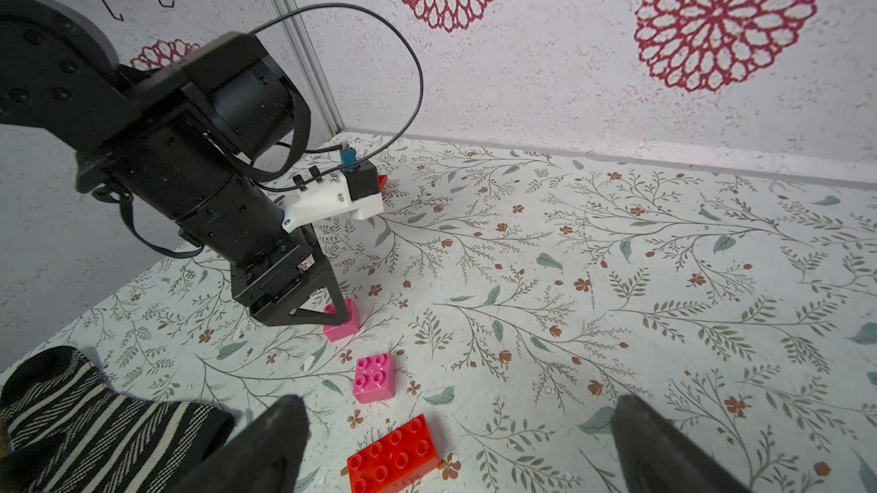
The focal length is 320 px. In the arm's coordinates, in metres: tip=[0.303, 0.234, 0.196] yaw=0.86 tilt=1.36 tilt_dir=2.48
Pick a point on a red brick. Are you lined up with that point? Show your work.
Red brick: pixel (393, 461)
Going straight down, the gripper lands: below the image
Offset right in the image ≈ -0.086 m
Offset up in the image ≈ 0.045 m
Image right, in the arm's axes = (cos(yaw), sin(yaw)) = (cos(0.86), sin(0.86)) = (0.652, 0.758)
Image up, in the arm's axes = (-sin(yaw), cos(yaw)) = (-0.758, 0.652)
Move = offset right × image right + offset up × image up = -0.086 × (0.652, 0.758) + 0.045 × (-0.758, 0.652) = (-0.090, -0.036) m
Goal = tip + move = (0.303, 0.234) + (-0.090, -0.036) = (0.213, 0.198) m
Length of the move = √((-0.090)² + (-0.036)²) = 0.097 m
Lined up (within 0.02 m)? 0.097 ≥ 0.02, so no
